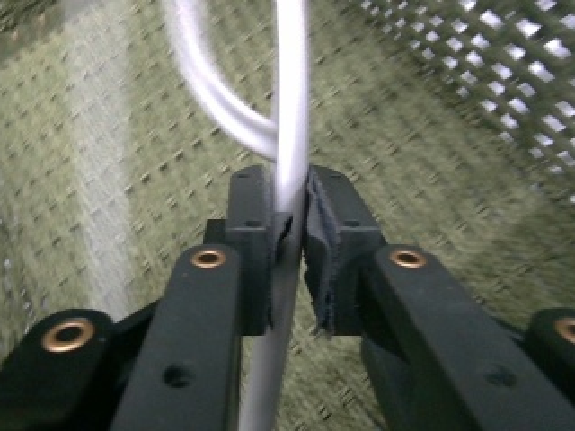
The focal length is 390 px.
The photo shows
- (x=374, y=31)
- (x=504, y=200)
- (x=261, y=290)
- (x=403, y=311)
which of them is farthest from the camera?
(x=374, y=31)

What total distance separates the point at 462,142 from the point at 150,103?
0.612 feet

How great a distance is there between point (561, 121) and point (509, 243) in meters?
0.057

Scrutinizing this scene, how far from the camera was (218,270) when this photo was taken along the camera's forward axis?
7.3 centimetres

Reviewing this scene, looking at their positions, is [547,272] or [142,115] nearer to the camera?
[547,272]

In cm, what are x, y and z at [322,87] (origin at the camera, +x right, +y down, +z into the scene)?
(2.0, -7.6, 23.3)

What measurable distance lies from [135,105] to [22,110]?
0.085 m

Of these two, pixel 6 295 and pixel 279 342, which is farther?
pixel 6 295

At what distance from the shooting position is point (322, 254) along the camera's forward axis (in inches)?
3.57

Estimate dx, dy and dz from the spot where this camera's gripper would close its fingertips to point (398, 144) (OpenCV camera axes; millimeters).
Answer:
(57, -40, 102)

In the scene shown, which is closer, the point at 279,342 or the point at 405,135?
the point at 279,342

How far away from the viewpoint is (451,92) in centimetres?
21.9

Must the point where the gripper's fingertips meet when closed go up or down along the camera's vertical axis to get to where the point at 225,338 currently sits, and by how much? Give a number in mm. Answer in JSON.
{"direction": "down", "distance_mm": 16}

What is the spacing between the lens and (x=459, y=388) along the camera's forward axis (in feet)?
0.169

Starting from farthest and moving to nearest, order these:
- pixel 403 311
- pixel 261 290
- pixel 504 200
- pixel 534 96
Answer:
pixel 504 200 → pixel 534 96 → pixel 261 290 → pixel 403 311

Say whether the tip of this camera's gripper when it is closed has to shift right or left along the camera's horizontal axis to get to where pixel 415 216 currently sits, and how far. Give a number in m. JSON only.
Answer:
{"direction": "right", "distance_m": 0.062}

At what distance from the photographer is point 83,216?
22.2 centimetres

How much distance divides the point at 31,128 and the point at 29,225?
0.072 meters

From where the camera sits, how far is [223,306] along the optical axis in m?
0.064

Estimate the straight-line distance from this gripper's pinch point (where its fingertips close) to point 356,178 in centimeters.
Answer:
10.6

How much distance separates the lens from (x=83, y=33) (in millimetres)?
276

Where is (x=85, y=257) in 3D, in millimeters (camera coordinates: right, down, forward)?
(-115, 24, 213)

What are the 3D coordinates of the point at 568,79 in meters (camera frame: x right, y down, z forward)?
(0.109, -0.053, 0.159)

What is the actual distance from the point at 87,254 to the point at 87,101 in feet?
0.355

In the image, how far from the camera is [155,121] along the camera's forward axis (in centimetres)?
24.0

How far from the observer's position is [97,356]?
0.185 ft
